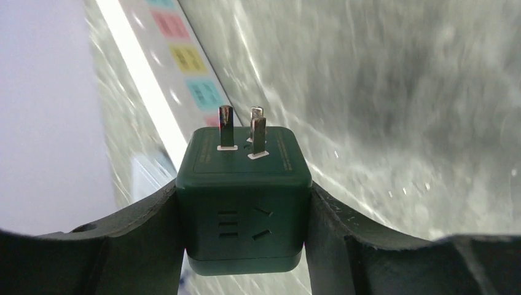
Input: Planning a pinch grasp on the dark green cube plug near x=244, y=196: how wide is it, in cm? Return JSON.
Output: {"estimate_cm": 5.3}
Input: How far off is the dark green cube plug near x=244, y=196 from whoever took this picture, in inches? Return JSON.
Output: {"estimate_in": 4.1}
